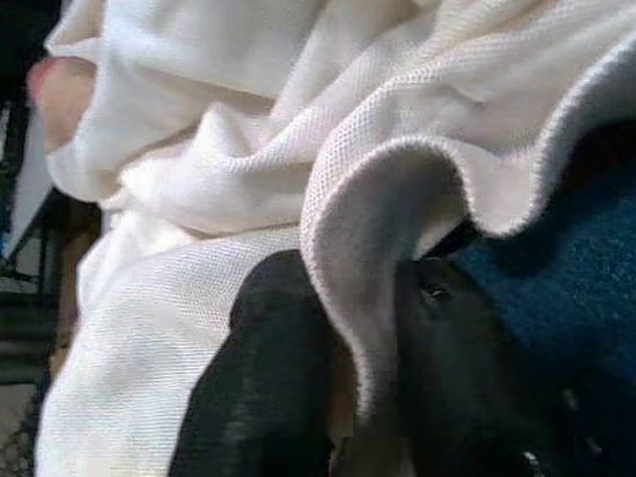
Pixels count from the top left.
[request] Say the depth of the surface at (518, 115).
[reply] 0.079 metres
[request] In this picture, how far from the camera is the surface at (315, 157)?
[reply] 0.097 metres
[request] How far does the surface at (581, 254) lie from the point of view of this shot?
[reply] 0.089 metres
[request] what is distance of the surface at (537, 98) to the camera
[reply] 0.076 metres
[request] If I'm looking through this camera, how far away is the surface at (556, 261)?
[reply] 0.090 metres
[request] What distance is the surface at (469, 175) from the camera at?
[reply] 0.075 metres
[request] Give the depth of the surface at (483, 149) relative to the camera.
[reply] 0.079 metres
[request] Could you tell me how far apart the surface at (537, 98) and the surface at (315, 157) really are?
[reply] 0.037 metres
